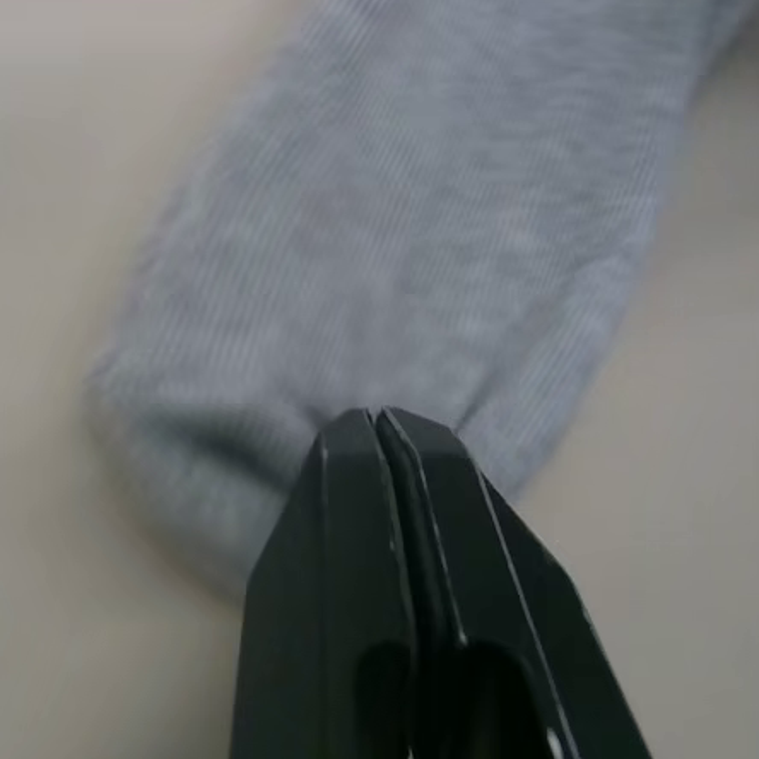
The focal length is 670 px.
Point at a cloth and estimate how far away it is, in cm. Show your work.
Location: (412, 229)
Edges: (207, 149), (615, 330)
Apparent size = sqrt((615 - 207)^2 + (330 - 149)^2) = 446 px
Actual size: about 6.8 cm
Distance = focal length * actual size / apparent size = 670 * 6.8 / 446 = 10.2 cm
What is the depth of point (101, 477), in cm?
8.8
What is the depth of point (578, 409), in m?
0.10
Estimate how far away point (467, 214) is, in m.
0.11
